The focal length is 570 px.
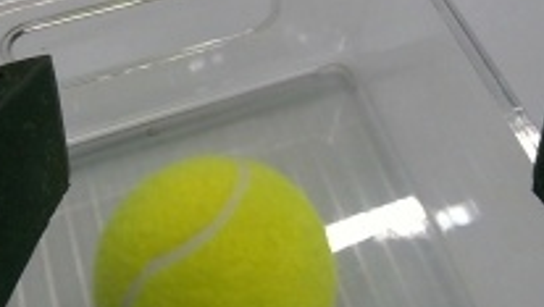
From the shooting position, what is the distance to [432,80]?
0.758 feet

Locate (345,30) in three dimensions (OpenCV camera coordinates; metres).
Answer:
(0.031, -0.053, 0.241)

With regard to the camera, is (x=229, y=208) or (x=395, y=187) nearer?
(x=229, y=208)

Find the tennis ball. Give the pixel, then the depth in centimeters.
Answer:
(216, 279), 13.7 centimeters

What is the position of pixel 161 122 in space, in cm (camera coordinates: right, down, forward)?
(-4.3, -1.2, 22.1)

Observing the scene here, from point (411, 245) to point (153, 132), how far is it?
0.341 ft

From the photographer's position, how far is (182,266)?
0.137m

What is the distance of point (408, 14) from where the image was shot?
24.5cm

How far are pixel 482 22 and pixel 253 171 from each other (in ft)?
0.483

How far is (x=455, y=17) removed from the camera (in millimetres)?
150

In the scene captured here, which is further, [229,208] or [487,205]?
[487,205]

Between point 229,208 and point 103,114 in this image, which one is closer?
point 229,208

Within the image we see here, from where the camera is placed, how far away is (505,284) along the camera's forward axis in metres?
0.196

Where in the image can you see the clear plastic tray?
(442, 30)

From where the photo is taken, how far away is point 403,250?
199mm

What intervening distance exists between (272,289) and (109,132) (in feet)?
0.355

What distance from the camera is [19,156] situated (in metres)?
0.084

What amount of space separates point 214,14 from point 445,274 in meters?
0.128

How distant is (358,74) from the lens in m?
0.231
